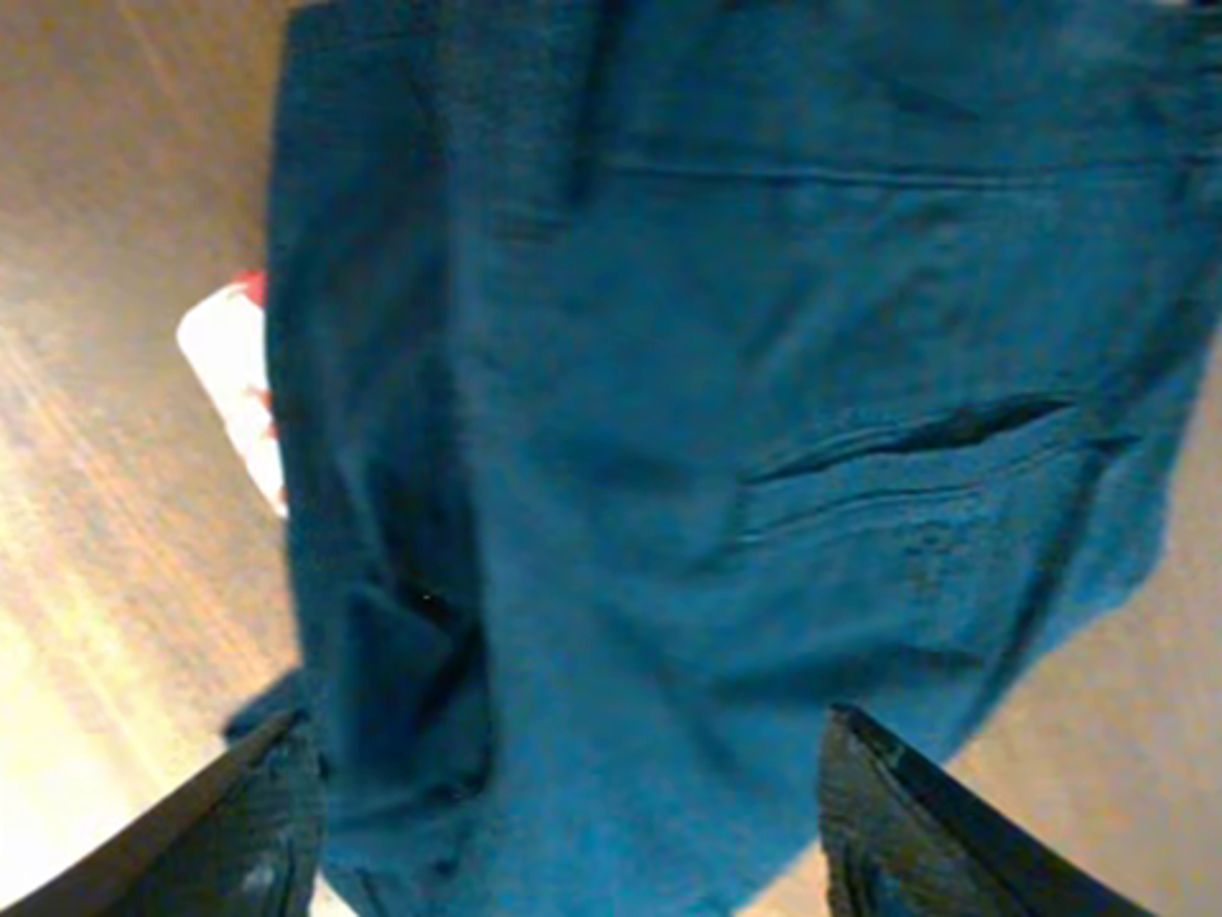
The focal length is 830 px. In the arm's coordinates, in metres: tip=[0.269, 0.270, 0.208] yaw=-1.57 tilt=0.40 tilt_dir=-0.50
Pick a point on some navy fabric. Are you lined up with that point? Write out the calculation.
Navy fabric: at (752, 276)
Spot straight below the gripper: (461, 505)
Offset right in the picture ≈ 0.105 m
Offset up in the picture ≈ 0.079 m
Picture right, in the arm's axes = (cos(yaw), sin(yaw)) = (cos(-1.57), sin(-1.57)) = (0.001, -1.000)
Picture up, in the arm's axes = (-sin(yaw), cos(yaw)) = (1.000, 0.001)
Move = offset right · picture right + offset up · picture up = 0.105 · (0.001, -1.000) + 0.079 · (1.000, 0.001) = (0.079, -0.105) m
Goal = tip + move = (0.269, 0.270) + (0.079, -0.105) = (0.348, 0.165) m
Length of the move = √(0.079² + (-0.105)²) = 0.131 m
Lined up (within 0.02 m)? 0.131 ≥ 0.02, so no
